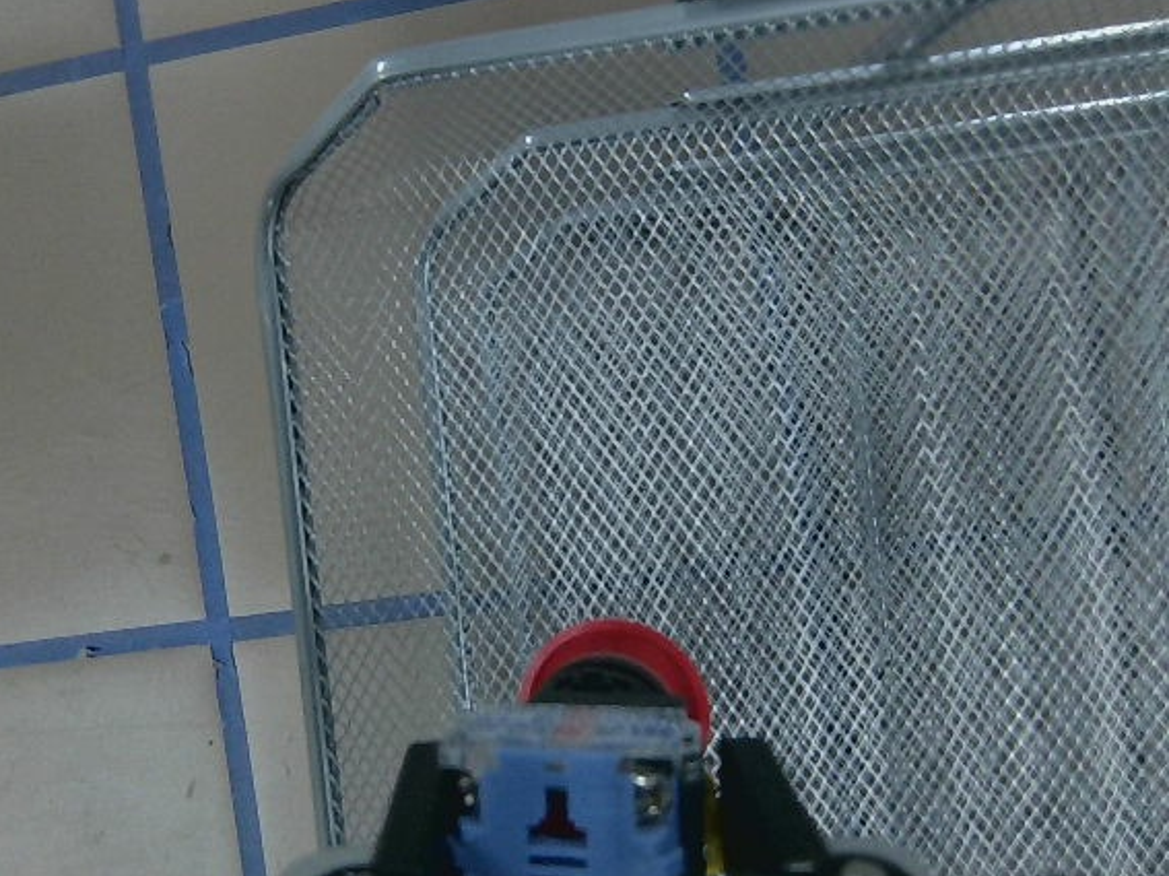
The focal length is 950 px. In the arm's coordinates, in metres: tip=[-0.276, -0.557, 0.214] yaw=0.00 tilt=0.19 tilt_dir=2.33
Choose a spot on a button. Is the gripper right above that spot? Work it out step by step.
Button: pixel (613, 670)
Going straight down, the gripper lands at: (585, 803)
Offset right in the image ≈ 0.004 m
Offset up in the image ≈ 0.016 m
Image right, in the arm's axes = (cos(yaw), sin(yaw)) = (cos(0.00), sin(0.00)) = (1.000, 0.000)
Image up, in the arm's axes = (-sin(yaw), cos(yaw)) = (0.000, 1.000)
Move = offset right × image right + offset up × image up = 0.004 × (1.000, 0.000) + 0.016 × (0.000, 1.000) = (0.004, 0.016) m
Goal = tip + move = (-0.276, -0.557) + (0.004, 0.016) = (-0.272, -0.541) m
Distance to move = √(0.004² + 0.016²) = 0.016 m
Lined up (within 0.02 m)? 0.016 < 0.02, so yes
